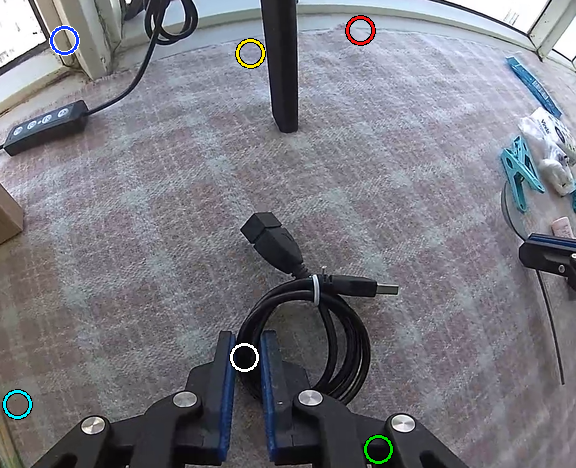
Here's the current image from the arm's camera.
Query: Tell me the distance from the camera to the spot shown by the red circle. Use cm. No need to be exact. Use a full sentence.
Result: The distance between the lens and the spot shown by the red circle is 24 centimeters.
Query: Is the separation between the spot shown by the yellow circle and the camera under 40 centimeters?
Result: Yes.
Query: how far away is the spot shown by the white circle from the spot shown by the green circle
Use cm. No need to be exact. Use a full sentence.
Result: The straight-line distance between the spot shown by the green circle and the spot shown by the white circle is 7 centimeters.
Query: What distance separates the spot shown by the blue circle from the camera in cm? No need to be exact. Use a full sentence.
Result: The distance between the lens and the spot shown by the blue circle is 14 centimeters.
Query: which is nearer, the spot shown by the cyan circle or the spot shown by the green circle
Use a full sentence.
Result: Of the spot shown by the cyan circle and the spot shown by the green circle, the lower depth value goes to the spot shown by the green circle.
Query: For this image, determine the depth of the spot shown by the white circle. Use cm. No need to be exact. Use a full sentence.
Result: From the viewpoint of this photo, the spot shown by the white circle is 11 centimeters away.
